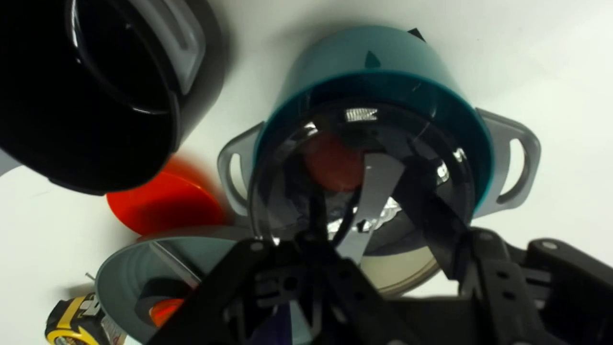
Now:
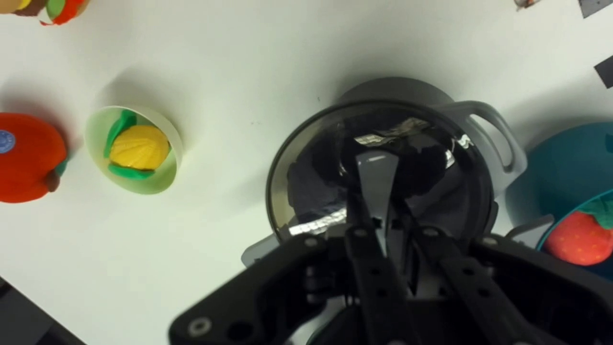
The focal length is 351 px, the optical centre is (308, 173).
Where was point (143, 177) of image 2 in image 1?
out of view
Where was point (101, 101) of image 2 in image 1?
out of view
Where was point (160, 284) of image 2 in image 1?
out of view
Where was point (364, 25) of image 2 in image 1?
out of view
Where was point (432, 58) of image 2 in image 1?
out of view
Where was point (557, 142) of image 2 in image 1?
[316, 46]
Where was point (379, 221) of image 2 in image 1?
on the gripper
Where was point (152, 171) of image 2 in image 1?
out of view
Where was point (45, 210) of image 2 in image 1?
out of view
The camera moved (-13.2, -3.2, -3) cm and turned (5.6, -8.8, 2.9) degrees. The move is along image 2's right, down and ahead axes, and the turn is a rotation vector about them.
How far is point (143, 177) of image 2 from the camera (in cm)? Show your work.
In image 1: out of view, so can't triangulate
Estimated depth ≈ 27.0 cm
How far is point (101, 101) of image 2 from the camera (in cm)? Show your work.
In image 1: out of view, so can't triangulate
Estimated depth ≈ 30.9 cm
